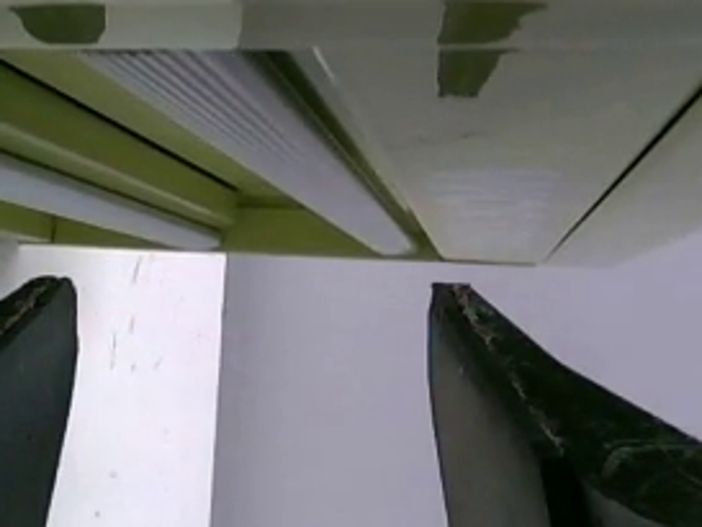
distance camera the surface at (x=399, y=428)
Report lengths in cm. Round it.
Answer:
Roughly 65 cm from the viewpoint.
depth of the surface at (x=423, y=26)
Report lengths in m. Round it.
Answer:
It's 0.06 m away.
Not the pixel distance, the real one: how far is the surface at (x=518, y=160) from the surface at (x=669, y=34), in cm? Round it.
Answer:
Just about 6 cm.
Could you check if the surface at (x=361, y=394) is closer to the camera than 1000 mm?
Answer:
yes
